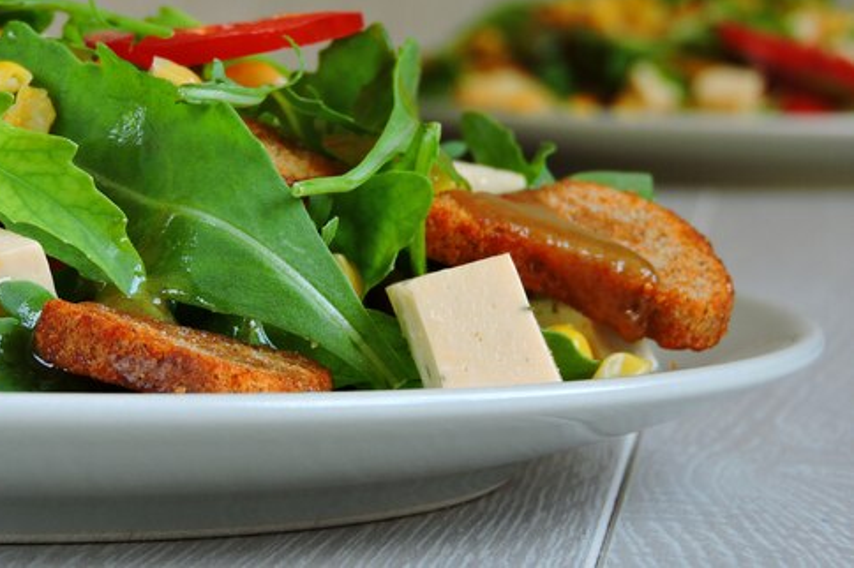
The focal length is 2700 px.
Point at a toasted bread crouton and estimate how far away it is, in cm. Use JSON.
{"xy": [597, 258], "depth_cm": 36.6}
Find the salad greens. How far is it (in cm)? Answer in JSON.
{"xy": [191, 196], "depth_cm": 35.7}
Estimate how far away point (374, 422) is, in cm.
30.2
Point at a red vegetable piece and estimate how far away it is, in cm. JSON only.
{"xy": [235, 37], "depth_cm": 38.4}
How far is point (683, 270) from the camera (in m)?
0.377
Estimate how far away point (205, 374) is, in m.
0.312
